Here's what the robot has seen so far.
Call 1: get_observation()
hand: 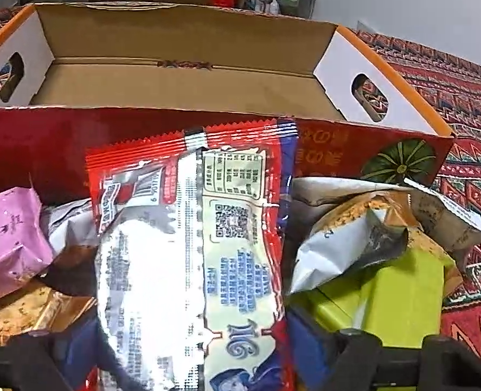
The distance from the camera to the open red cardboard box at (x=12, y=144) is 8 inches.
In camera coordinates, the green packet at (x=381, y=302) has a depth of 7 inches.
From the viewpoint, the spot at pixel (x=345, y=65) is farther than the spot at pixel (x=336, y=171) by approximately 6 inches.
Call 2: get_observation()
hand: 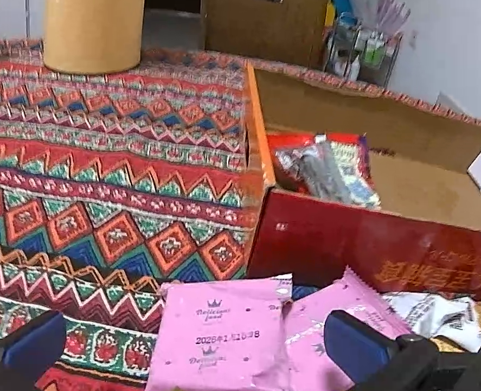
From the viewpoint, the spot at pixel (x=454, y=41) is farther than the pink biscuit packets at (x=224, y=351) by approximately 50 inches.
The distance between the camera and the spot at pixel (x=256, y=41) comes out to 44 inches.
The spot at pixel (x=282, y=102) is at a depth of 17 inches.
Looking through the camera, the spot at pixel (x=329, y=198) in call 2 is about 11 inches away.
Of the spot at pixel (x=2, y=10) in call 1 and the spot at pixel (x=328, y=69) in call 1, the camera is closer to the spot at pixel (x=328, y=69) in call 1.
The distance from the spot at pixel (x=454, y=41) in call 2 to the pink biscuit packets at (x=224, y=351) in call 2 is 67 inches.
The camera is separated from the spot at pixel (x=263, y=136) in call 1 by 7 inches.
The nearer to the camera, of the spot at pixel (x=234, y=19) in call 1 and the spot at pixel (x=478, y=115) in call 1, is the spot at pixel (x=234, y=19) in call 1.
